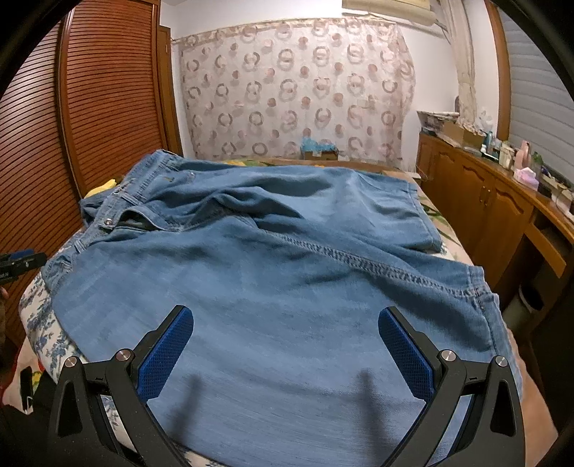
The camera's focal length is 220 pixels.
Operator: Tell me the distance from the camera to the spot at (163,135). Report lengths in cm. A rough figure will do. Digits only.
Robot: 114
Operator: Tell me the distance from the camera to the spot at (342,94). Report lengths in cm. A rough figure will do. Digits only.
Robot: 162
Operator: Tell me the distance from the camera to the spot at (313,137). Report lengths in cm. A rough figure will do. Digits only.
Robot: 192
Operator: Tell me the distance from the camera to the spot at (338,103). Report lengths in cm. A rough figure will do. Digits only.
Robot: 168
Operator: Tell me the distance from the camera to the spot at (117,175). Report lengths in cm. A rough figure will do. Digits only.
Robot: 84
Operator: Tell me the distance from the camera to the spot at (283,91). Report lengths in cm. A rough figure will do. Digits only.
Robot: 168
Operator: What is the distance between the camera and the spot at (202,146) (cm)? A rough figure will do. Digits only.
Robot: 207
Operator: In three-dimensional space, how far apart are the spot at (342,94) and the spot at (163,135) (cm)? A rough figure will do. Digits only.
Robot: 155
